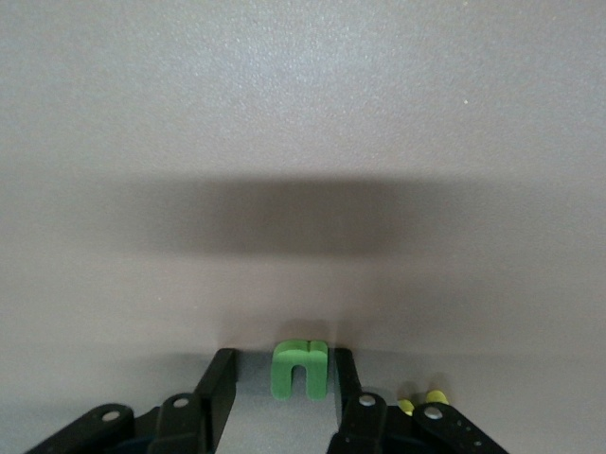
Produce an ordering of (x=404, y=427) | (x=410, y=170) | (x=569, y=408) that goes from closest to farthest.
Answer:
(x=404, y=427), (x=410, y=170), (x=569, y=408)

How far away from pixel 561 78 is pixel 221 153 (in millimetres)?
120

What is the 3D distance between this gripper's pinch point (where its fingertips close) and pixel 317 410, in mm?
23

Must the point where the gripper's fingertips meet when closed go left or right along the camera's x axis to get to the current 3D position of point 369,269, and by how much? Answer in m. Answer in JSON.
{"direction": "right", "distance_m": 0.035}

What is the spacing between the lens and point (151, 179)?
0.134 meters

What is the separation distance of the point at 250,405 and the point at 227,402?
1.5cm

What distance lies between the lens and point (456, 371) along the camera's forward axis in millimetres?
154

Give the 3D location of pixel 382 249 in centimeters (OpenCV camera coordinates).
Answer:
(2.9, 0.7, 14.0)

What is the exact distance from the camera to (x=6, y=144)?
0.131 metres

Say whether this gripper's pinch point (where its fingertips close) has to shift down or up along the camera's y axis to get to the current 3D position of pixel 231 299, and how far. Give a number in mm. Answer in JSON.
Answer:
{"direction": "up", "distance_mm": 35}

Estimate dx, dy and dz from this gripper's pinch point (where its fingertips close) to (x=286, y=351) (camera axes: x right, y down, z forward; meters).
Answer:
(0.003, -0.015, -0.019)

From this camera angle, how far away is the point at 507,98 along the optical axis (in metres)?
0.126

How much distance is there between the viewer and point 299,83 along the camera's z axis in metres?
0.125

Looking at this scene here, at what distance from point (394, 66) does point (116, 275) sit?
0.129 metres

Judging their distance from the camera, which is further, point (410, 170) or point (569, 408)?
point (569, 408)

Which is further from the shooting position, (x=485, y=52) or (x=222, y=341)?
(x=222, y=341)

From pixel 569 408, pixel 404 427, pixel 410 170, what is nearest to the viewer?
pixel 404 427

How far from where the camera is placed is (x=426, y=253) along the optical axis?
0.140 meters

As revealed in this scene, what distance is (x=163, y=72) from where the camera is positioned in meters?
0.124

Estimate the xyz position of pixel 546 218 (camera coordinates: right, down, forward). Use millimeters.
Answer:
(90, -5, 136)

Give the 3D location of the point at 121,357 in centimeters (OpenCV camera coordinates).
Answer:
(-7.7, 5.3, 15.3)

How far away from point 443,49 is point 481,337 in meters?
0.111

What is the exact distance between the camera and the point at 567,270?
142 millimetres

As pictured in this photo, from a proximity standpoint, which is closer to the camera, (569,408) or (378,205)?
(378,205)

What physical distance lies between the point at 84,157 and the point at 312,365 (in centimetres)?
11.6

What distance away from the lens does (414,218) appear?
0.137 m

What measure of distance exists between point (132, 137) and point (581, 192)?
165 millimetres
